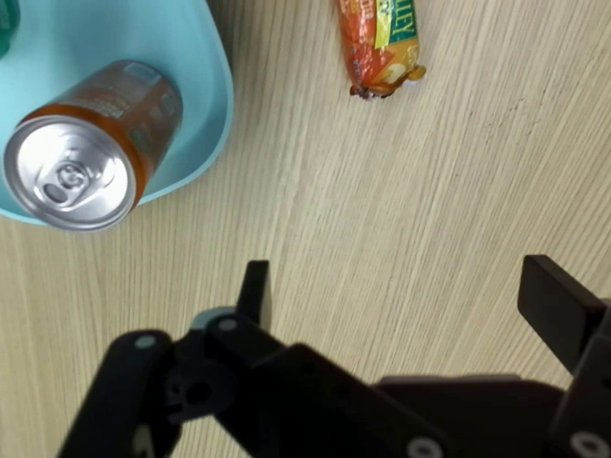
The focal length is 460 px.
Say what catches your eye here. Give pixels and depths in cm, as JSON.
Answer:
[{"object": "orange can", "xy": [101, 140], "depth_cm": 18.9}]

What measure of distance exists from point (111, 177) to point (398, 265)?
22.5cm

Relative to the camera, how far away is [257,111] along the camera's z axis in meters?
0.29

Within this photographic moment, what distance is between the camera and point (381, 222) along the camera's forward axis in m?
0.34

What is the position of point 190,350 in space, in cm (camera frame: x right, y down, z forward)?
(-2.7, 2.9, 11.1)

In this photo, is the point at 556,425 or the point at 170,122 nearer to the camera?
the point at 556,425

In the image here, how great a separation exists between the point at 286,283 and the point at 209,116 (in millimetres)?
140

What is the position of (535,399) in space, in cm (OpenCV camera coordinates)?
(4.4, 3.2, 8.8)

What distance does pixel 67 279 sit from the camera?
35.3 cm

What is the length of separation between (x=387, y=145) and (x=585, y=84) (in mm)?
127

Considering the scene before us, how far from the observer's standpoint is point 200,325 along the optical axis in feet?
0.39

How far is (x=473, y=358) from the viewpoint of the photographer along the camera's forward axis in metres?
0.40

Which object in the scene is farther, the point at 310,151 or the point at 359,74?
the point at 310,151

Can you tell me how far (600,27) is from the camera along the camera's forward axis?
0.894 ft

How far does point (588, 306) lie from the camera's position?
12.0 centimetres

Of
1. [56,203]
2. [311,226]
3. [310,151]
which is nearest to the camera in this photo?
[56,203]

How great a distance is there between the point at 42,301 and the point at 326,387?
347mm

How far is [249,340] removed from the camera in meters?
0.11
